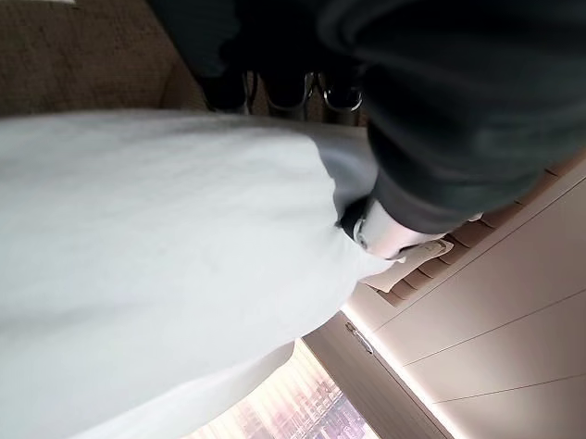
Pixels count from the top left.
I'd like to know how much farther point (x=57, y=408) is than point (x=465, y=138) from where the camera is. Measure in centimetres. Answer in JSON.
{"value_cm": 4.6}

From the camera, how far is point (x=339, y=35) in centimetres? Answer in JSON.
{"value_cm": 6.9}

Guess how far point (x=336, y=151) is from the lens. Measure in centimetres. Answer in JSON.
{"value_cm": 11.8}

